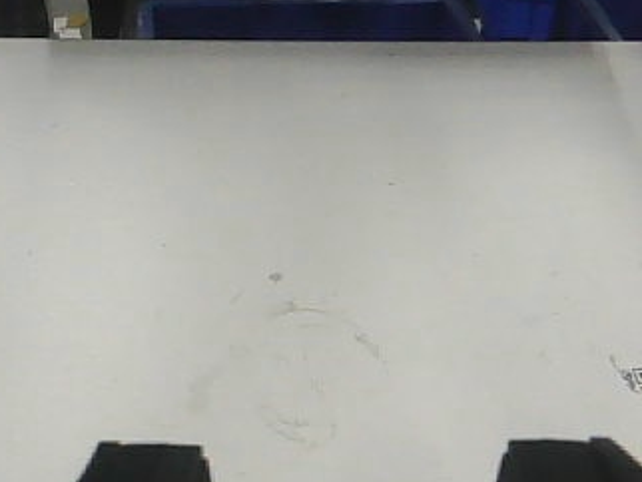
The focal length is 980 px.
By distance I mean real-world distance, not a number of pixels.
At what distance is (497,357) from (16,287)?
0.205m

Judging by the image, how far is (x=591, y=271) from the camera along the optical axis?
17.64 inches

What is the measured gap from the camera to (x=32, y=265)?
43.4 centimetres

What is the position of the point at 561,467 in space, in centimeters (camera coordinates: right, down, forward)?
(2.5, 2.4, 10.4)

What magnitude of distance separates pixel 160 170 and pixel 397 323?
0.463 feet

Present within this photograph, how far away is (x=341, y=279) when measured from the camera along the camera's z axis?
43.7cm

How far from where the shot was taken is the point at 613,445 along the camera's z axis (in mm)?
111

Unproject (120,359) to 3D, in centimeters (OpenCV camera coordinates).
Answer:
(-8.1, 4.8, 40.2)

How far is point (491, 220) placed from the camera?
0.468m

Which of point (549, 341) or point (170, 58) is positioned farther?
point (170, 58)

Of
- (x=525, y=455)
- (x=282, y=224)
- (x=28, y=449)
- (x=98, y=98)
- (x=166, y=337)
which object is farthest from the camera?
(x=98, y=98)

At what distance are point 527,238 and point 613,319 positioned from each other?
0.186 feet

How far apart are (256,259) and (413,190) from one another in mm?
89

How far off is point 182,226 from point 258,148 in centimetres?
6.3

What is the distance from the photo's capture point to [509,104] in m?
0.526

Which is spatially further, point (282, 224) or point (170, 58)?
point (170, 58)

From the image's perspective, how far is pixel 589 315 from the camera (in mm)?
431

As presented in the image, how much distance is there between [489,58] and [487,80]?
0.021 m

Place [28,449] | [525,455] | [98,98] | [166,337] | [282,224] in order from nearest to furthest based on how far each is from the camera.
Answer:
[525,455] < [28,449] < [166,337] < [282,224] < [98,98]

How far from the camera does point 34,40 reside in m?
0.537

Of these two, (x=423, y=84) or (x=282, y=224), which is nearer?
(x=282, y=224)

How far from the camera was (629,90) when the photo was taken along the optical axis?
0.540 metres

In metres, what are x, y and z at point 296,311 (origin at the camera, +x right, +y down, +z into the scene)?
(-0.011, 0.030, 0.424)
